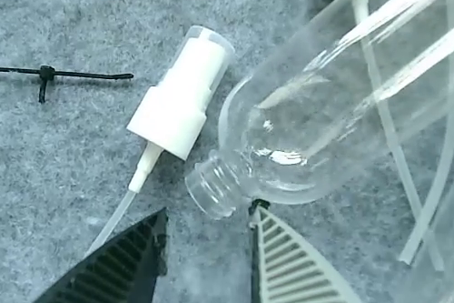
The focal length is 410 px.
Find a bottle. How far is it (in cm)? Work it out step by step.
Position in the image: (301, 128)
Edge pixels: (297, 33), (385, 137)
Apparent size = √((385 − 297)² + (137 − 33)²) = 136 px
True size ≈ 4.6 cm
Distance = focal length × true size ÷ apparent size = 410 × 4.6 ÷ 136 = 13.9 cm
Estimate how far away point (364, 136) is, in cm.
13.5
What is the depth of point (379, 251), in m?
0.135
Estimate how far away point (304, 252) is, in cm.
10.3
